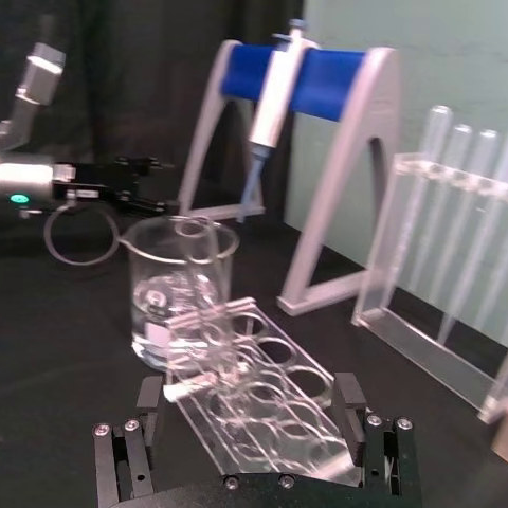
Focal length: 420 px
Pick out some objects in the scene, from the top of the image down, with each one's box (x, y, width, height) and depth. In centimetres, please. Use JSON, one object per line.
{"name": "white pipette", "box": [237, 19, 82, 203], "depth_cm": 45.6}
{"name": "white pipette", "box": [380, 106, 73, 202], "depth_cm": 35.5}
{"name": "clear test tube", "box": [419, 106, 34, 56], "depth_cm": 35.3}
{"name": "white pipette", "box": [409, 124, 63, 168], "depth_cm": 35.1}
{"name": "white pipette", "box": [429, 130, 68, 175], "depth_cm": 32.9}
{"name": "glass beaker", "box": [121, 216, 118, 154], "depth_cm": 32.6}

